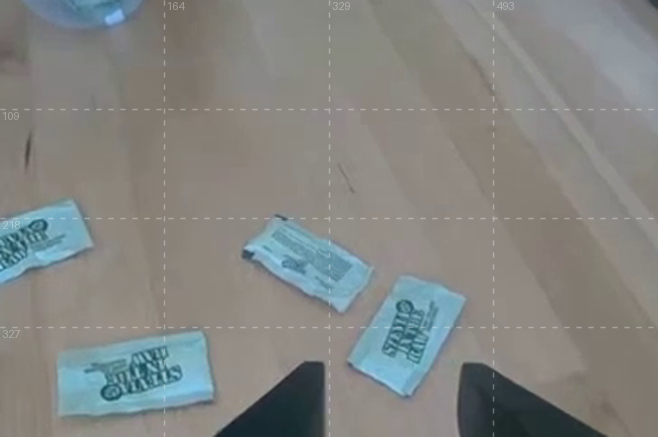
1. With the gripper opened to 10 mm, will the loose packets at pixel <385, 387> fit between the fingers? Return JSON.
{"result": false}
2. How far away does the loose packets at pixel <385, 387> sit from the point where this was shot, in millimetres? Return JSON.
{"result_mm": 250}
